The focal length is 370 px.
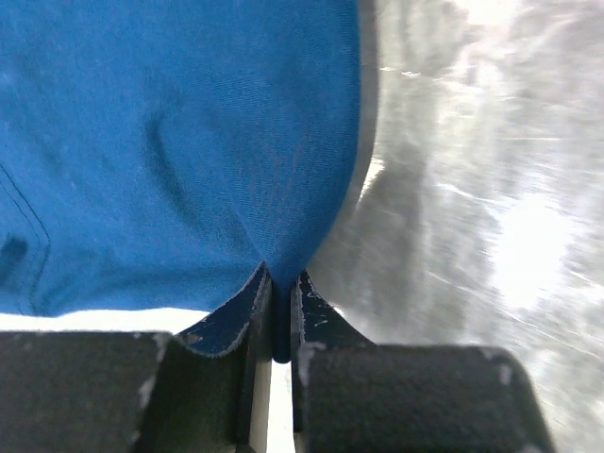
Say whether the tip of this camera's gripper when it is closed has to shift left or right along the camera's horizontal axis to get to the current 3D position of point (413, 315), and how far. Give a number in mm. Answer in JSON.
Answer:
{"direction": "right", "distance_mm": 51}

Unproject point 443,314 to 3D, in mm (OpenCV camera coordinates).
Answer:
(56, 33, 143)

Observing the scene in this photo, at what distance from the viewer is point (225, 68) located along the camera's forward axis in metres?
0.15

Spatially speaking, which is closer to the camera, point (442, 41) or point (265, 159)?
point (442, 41)

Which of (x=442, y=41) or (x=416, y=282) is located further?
(x=416, y=282)

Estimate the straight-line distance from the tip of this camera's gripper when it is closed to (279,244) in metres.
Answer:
0.01

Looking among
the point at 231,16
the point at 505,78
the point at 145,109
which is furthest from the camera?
the point at 145,109

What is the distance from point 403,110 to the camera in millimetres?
133

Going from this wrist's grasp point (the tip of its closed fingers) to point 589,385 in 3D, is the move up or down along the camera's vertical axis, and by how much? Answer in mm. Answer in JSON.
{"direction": "down", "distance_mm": 38}

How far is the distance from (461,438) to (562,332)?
131 mm

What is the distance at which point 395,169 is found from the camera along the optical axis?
0.454ft

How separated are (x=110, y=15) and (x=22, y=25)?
0.173 ft

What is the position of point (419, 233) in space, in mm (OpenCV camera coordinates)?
(45, 2, 140)

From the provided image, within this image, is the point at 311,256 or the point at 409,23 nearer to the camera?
the point at 409,23

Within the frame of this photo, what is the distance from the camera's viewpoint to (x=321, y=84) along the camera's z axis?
5.41 inches

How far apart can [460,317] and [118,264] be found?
16.4 centimetres

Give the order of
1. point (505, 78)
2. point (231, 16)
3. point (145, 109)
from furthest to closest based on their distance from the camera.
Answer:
point (145, 109) → point (231, 16) → point (505, 78)

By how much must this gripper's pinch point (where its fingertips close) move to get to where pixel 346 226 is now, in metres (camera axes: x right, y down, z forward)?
(0.025, -0.019, 0.000)

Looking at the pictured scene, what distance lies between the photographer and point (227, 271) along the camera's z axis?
0.17 m

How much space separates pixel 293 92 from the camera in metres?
0.14

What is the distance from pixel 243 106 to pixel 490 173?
0.10 metres

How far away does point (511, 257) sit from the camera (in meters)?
0.13

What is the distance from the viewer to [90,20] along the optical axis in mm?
162

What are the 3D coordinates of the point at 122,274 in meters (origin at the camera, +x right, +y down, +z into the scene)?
(-0.092, 0.023, 0.190)

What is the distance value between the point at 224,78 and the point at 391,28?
0.07m

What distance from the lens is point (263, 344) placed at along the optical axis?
2.86 inches
